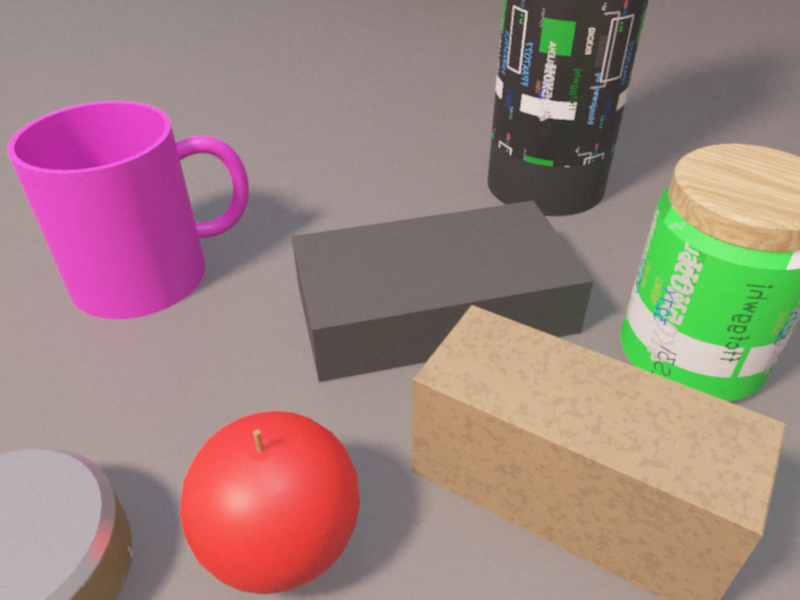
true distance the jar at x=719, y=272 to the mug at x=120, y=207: 0.29 m
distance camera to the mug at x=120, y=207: 0.35 m
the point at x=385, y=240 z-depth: 0.38 m
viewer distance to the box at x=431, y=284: 0.35 m
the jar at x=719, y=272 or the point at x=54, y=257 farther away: the point at x=54, y=257
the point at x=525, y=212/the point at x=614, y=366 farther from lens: the point at x=525, y=212
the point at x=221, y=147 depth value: 0.39 m
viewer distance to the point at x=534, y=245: 0.38 m
